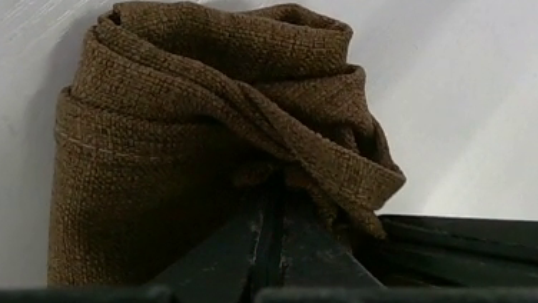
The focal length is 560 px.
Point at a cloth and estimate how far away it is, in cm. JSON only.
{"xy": [193, 102], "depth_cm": 12.1}
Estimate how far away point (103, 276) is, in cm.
13.2
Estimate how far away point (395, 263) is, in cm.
11.5
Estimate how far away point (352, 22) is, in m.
0.170
